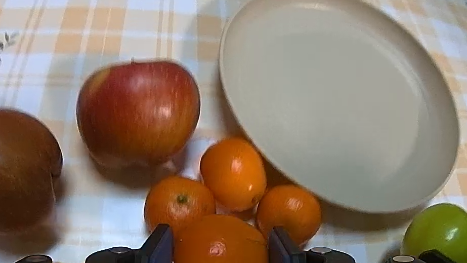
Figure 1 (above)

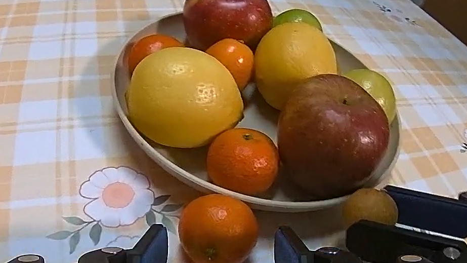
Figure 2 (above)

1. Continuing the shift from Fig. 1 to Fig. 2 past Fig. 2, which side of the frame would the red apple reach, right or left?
Right
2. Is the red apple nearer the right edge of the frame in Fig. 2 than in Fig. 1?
Yes
